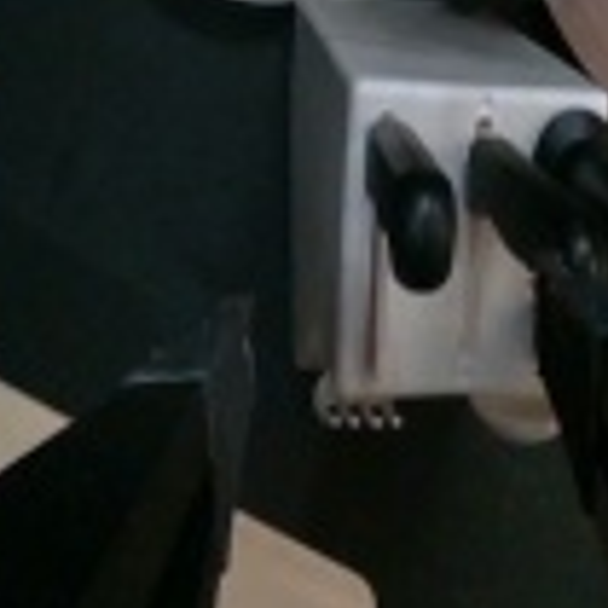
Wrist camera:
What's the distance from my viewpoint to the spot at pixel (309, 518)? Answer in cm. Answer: It's about 34.2 centimeters away.
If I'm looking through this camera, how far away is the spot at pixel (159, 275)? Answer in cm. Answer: Roughly 34.9 centimeters.
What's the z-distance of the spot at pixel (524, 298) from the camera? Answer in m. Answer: About 0.236 meters.
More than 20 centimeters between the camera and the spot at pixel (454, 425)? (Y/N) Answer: Y
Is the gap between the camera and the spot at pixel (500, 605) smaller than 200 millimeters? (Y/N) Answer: N
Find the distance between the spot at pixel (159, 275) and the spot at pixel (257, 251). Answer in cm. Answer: Around 3.7 centimeters.
